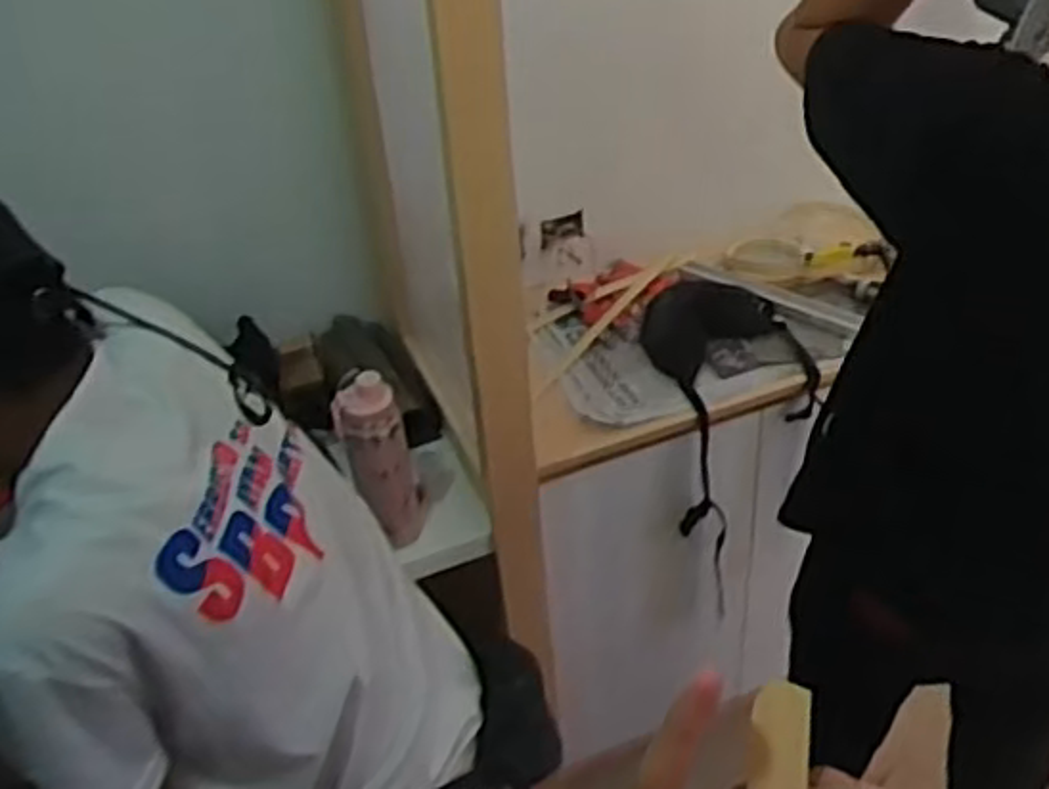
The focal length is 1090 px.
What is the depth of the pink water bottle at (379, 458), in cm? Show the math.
Edges: (351, 374), (412, 542)
True span ≈ 23.3 cm
Span in the image = sqrt((412 - 351)^2 + (542 - 374)^2) = 179 px
Depth = focal length * true span / span in the image = 1090 * 23.3 / 179 = 141.9 cm
